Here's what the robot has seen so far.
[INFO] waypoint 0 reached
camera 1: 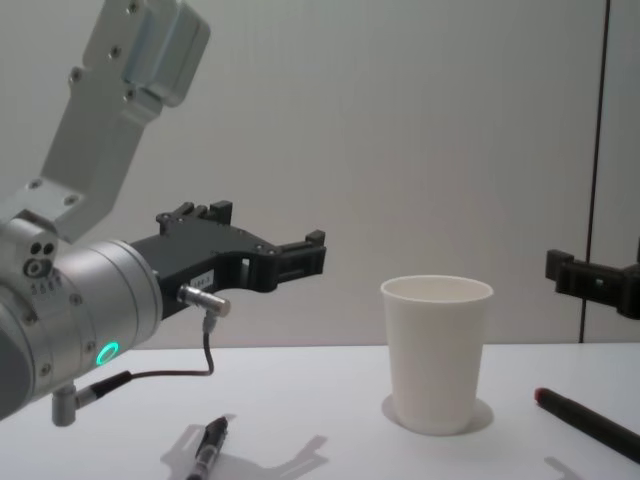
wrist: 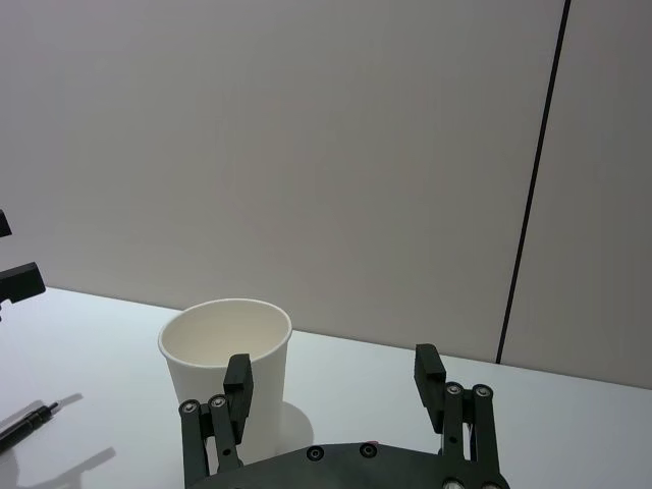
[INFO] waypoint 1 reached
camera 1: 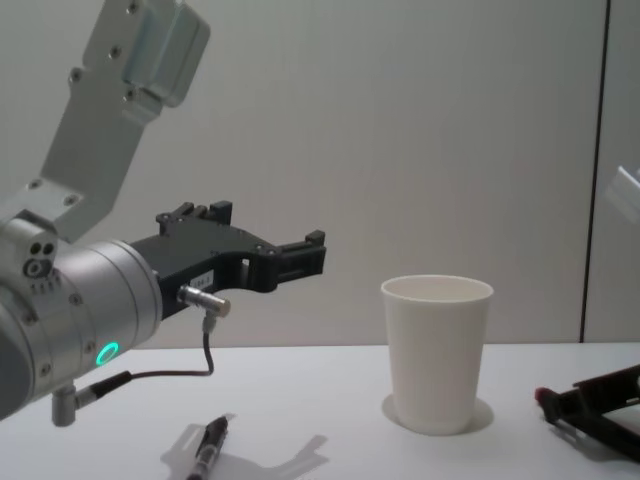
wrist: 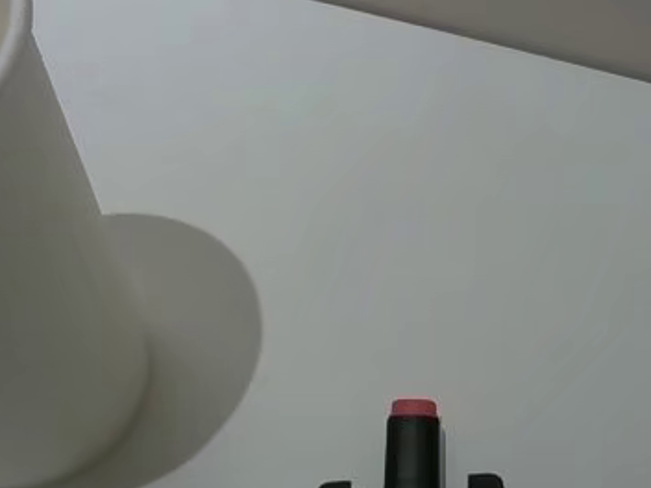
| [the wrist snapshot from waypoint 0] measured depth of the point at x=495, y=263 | 386 millimeters. |
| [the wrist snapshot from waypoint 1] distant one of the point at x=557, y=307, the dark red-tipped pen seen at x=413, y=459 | The point at x=557, y=307. |
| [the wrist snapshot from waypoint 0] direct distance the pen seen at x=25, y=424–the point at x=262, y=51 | 395 millimeters. |
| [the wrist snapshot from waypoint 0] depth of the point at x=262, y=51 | 382 millimeters. |
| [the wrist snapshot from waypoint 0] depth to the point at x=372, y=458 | 101 millimeters. |
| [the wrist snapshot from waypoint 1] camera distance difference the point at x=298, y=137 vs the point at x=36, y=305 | 129 millimeters. |
